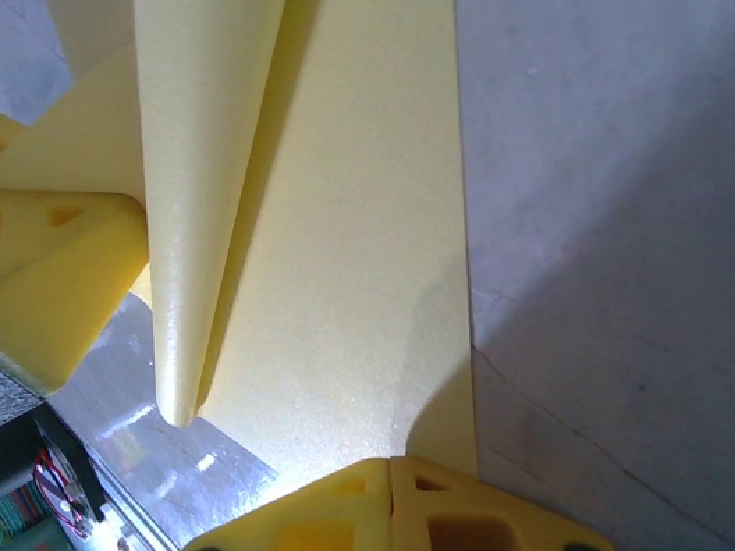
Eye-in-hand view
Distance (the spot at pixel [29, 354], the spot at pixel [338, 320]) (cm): 6
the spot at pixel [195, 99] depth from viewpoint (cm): 7
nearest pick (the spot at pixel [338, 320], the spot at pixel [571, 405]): spot at pixel [571, 405]
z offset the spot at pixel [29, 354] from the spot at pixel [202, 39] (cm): 3
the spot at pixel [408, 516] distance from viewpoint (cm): 7
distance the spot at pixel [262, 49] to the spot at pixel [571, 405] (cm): 6
